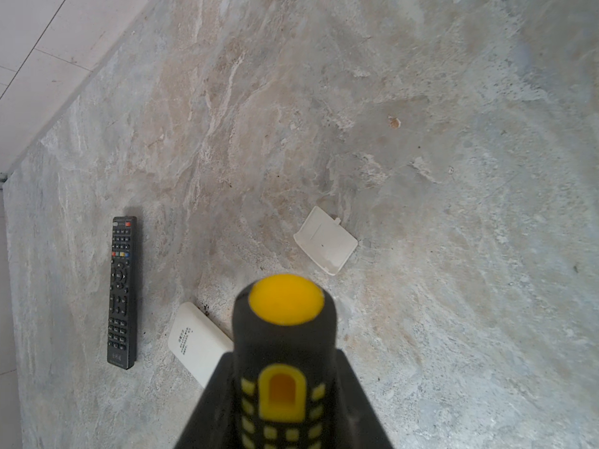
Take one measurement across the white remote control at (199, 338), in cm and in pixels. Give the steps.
Real span ≈ 5.6 cm
Endpoints: (179, 360), (214, 322)
Span in pixels = √((214 - 179)² + (360 - 322)²) = 52 px
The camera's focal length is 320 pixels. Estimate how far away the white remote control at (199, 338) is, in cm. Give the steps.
Distance = focal length · real span / span in pixels = 320 · 5.6 / 52 = 34.5 cm
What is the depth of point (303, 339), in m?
0.069
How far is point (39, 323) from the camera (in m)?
0.568
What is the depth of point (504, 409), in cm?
20.7
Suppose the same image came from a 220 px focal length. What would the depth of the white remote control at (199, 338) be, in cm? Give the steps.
Distance = focal length · real span / span in pixels = 220 · 5.6 / 52 = 23.7 cm
